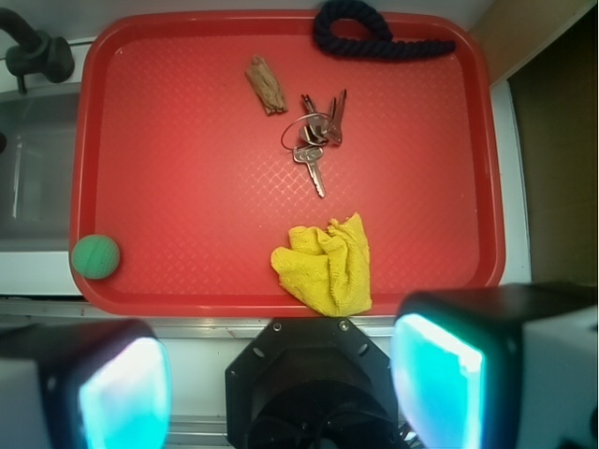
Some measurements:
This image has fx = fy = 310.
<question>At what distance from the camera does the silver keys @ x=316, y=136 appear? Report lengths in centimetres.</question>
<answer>29.1</answer>
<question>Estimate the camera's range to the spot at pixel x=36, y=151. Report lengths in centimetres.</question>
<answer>30.0</answer>
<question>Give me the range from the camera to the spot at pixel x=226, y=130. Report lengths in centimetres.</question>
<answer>29.9</answer>
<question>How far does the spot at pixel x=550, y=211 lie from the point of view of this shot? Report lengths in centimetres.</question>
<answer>26.8</answer>
